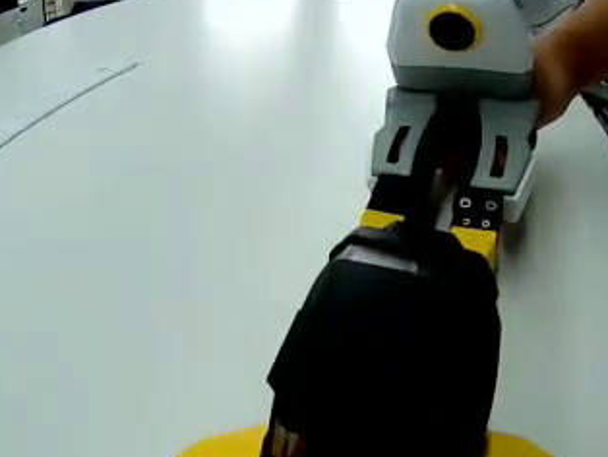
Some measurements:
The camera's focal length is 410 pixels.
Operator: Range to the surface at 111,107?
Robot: The camera is 14 inches from the surface at 111,107.
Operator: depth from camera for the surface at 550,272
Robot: I'd say 8 inches.
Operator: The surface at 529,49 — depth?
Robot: Maybe 6 inches.
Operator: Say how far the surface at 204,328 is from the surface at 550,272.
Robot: About 7 inches apart.
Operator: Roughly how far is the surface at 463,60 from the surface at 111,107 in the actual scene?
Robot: Close to 13 inches.
